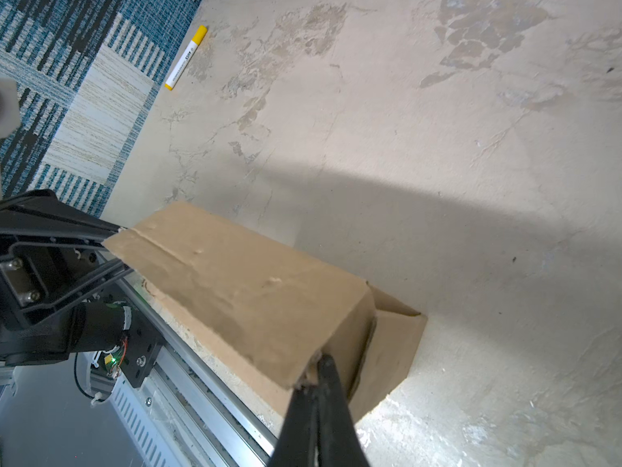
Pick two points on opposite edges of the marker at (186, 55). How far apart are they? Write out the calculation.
True size ≈ 13.8 cm
Opposite edges: (167, 87), (204, 26)
Size in pixels = √((204 - 167)² + (87 - 26)²) = 71 px
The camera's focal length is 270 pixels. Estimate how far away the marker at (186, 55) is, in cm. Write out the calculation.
Depth = focal length · true size / size in pixels = 270 · 13.8 / 71 = 52.5 cm
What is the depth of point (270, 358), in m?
0.082
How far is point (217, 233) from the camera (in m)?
0.148
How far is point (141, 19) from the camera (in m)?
0.595
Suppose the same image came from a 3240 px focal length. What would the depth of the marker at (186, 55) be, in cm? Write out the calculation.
Depth = focal length · true size / size in pixels = 3240 · 13.8 / 71 = 629.7 cm
